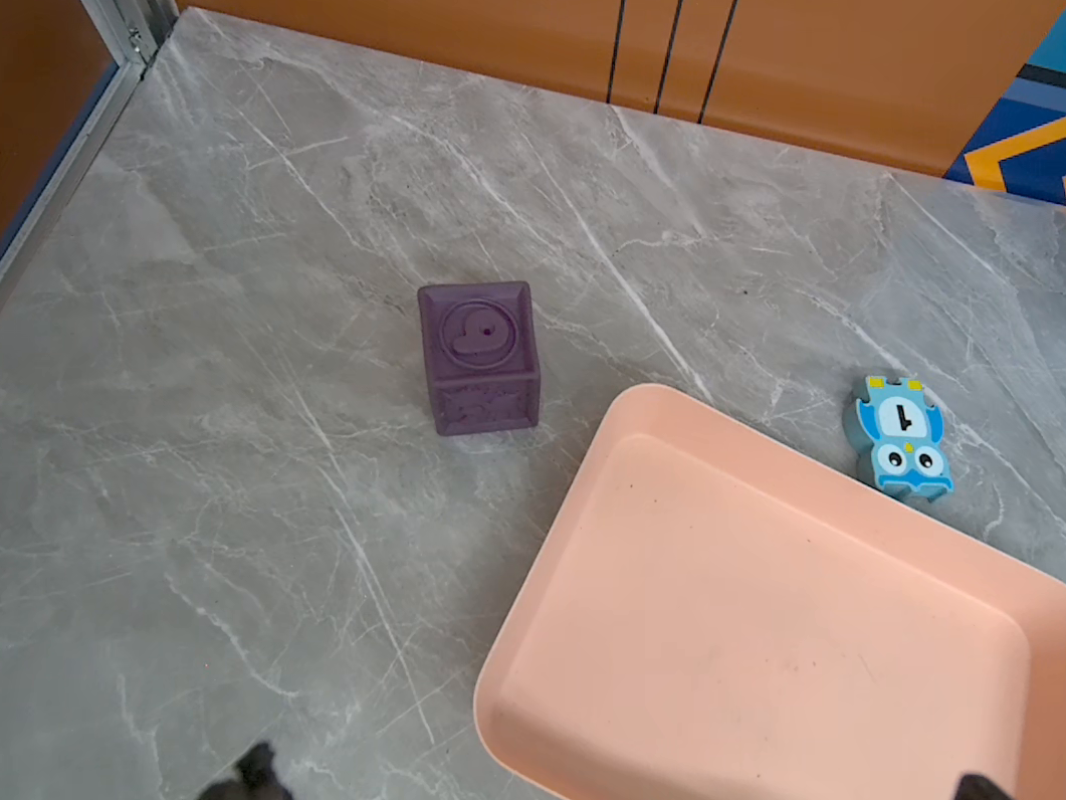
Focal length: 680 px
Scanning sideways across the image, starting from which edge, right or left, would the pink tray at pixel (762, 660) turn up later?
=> left
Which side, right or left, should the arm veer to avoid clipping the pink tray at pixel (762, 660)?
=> left
